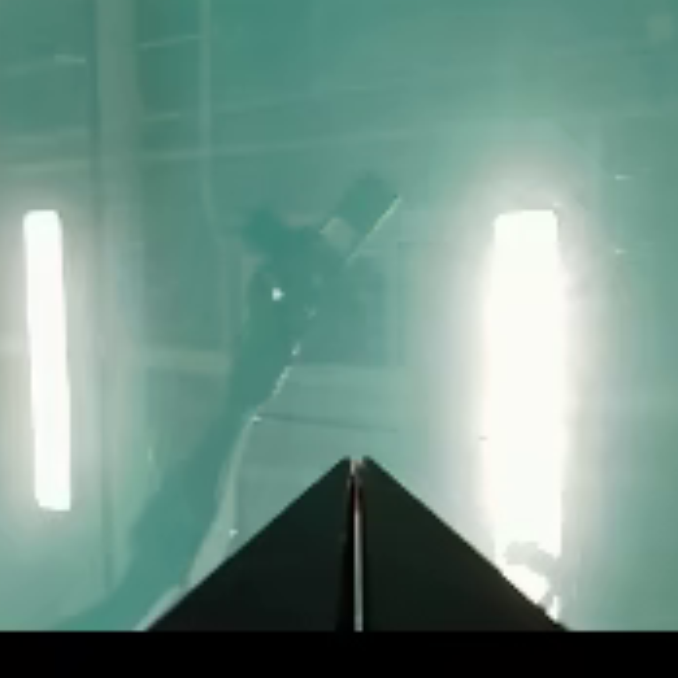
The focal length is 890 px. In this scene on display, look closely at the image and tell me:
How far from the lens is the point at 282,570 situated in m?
0.117

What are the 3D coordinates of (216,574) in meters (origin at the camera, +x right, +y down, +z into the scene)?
(-0.016, 0.031, 0.117)

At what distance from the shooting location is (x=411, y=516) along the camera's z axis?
5.40 inches

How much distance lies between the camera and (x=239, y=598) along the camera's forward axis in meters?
0.110

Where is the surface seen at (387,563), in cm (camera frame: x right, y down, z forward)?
(0.7, 3.1, 12.2)

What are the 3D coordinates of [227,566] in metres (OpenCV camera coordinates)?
(-0.015, 0.031, 0.120)

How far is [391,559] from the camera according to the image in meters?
0.122

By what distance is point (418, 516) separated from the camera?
0.450ft

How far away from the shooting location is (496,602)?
10.9cm

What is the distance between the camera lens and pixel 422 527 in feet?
0.433

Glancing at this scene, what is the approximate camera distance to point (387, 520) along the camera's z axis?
135 mm

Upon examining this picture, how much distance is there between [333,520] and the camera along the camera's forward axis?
0.446 feet
